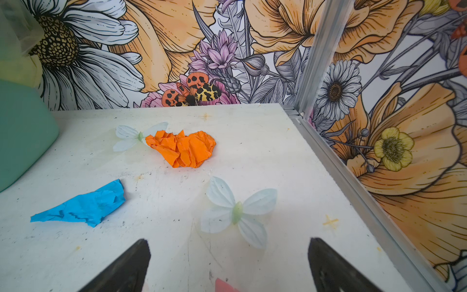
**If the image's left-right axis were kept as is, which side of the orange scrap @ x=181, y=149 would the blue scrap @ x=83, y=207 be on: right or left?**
left

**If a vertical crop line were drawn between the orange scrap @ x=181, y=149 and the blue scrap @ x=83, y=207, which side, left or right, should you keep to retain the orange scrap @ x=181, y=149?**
right

